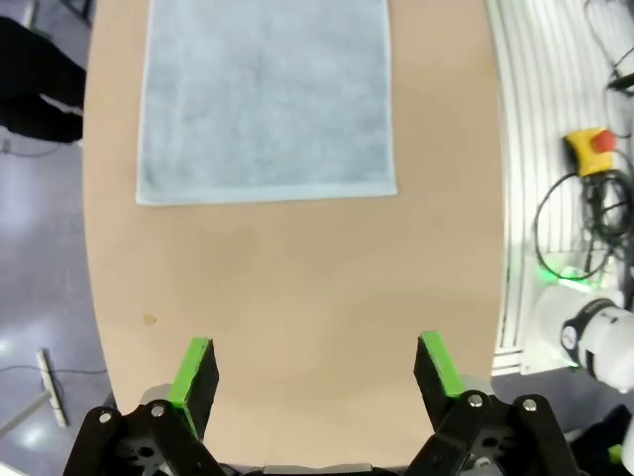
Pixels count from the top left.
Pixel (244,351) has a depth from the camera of 47.0 cm.
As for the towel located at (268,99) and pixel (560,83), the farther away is pixel (560,83).
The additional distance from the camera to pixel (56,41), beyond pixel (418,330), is 79.6 cm.
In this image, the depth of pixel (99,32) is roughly 41.5 cm.
